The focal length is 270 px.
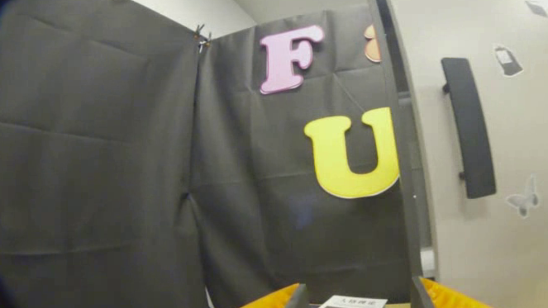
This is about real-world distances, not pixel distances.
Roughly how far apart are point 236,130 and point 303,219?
48.0 cm

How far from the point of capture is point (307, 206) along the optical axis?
0.916m

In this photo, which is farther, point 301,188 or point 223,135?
point 223,135

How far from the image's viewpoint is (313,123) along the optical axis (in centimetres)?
96.8

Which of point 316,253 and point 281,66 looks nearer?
point 316,253

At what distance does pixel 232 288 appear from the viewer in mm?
966

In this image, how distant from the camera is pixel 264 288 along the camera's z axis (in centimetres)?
94.1

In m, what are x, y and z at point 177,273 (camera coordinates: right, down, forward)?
(-0.401, 0.490, 0.859)

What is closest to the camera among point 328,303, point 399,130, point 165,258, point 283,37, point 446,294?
point 446,294

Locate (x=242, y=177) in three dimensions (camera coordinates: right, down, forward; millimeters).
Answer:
(-125, 100, 1024)

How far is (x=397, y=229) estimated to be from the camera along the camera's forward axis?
76.7cm

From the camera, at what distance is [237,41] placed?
122.2cm

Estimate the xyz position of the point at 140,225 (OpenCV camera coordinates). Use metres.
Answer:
(-0.489, 0.269, 0.811)

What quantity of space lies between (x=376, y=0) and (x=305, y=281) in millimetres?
994

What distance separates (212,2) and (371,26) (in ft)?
5.498

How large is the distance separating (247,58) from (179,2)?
3.512 ft

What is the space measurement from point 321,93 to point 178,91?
643 millimetres

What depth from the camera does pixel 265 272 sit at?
37.47 inches

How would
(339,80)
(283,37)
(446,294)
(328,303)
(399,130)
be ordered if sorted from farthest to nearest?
1. (283,37)
2. (339,80)
3. (328,303)
4. (399,130)
5. (446,294)

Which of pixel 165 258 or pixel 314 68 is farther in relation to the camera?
pixel 314 68

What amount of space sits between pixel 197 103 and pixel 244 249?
2.432 ft

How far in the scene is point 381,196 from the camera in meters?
0.811

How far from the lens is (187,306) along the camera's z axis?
2.690 feet
